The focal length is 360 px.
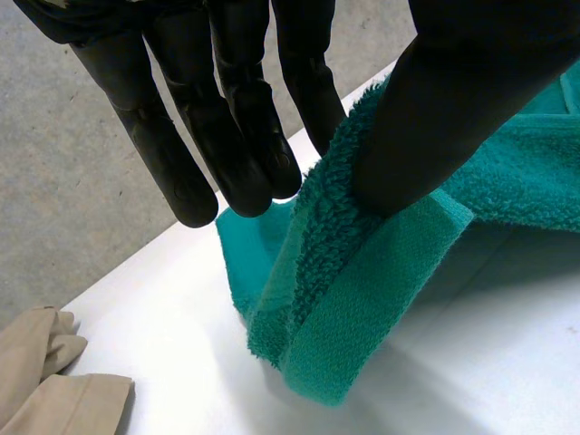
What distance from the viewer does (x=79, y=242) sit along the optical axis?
1.958ft

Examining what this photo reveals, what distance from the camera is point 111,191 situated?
1.990 ft

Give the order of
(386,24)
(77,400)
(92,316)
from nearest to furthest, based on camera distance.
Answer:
(77,400)
(92,316)
(386,24)

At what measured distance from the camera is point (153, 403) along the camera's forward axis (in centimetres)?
28.4

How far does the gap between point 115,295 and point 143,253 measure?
112 millimetres

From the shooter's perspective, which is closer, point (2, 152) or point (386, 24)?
point (2, 152)

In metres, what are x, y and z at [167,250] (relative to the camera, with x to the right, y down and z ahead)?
(-0.199, 0.048, 0.572)

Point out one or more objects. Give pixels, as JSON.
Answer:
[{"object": "towel", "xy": [362, 298]}]

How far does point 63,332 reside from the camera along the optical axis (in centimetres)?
44.2

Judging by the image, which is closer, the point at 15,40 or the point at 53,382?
the point at 53,382

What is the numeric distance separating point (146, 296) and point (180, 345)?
0.156m

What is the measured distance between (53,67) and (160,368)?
0.491 metres

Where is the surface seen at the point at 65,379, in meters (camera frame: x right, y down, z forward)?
(-0.166, 0.117, 0.260)

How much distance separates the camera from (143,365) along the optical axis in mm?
334

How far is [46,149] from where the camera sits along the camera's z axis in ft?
1.806

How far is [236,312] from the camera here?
33.8 centimetres

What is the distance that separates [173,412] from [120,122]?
1.608 feet

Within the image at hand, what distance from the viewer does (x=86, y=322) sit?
0.491m
